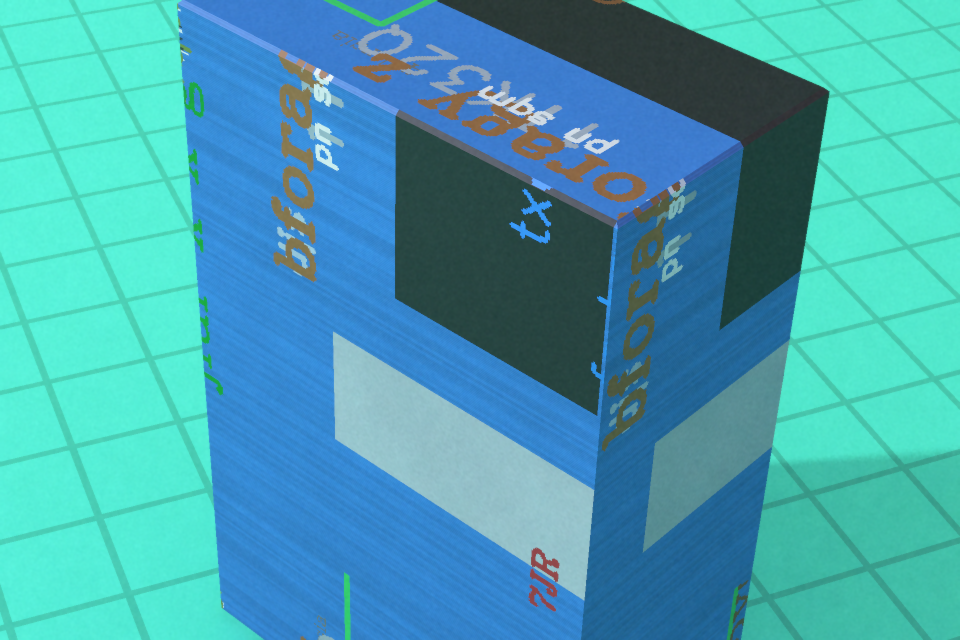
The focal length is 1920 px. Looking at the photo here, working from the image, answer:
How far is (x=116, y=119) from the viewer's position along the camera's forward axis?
0.59 meters

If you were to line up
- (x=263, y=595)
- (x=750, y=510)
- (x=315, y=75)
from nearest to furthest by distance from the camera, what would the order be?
(x=315, y=75) → (x=750, y=510) → (x=263, y=595)

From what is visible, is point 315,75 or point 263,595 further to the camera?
point 263,595

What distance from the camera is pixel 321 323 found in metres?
0.35

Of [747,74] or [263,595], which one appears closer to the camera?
[747,74]

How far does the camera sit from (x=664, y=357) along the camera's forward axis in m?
0.32

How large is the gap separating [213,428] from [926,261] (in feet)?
0.78

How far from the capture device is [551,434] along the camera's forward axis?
1.045 ft

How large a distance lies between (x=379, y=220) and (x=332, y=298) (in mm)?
26

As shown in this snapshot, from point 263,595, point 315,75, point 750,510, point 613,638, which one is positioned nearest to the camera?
point 315,75

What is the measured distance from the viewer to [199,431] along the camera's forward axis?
477 millimetres

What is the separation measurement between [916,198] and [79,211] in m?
0.25

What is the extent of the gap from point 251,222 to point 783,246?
0.10 metres

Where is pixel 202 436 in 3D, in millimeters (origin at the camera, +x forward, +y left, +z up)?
(476, 69, -29)

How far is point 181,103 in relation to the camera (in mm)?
601

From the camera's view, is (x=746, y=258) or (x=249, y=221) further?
(x=249, y=221)

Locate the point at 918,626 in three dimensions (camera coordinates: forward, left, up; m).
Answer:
(0.432, -0.099, -0.069)

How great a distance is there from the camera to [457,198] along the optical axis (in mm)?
308

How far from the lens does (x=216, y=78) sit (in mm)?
339

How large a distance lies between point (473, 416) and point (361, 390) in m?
0.03

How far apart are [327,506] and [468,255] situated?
0.280 ft

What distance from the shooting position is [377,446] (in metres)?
0.36

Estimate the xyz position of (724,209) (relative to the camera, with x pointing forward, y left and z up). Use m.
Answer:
(0.309, -0.039, 0.018)
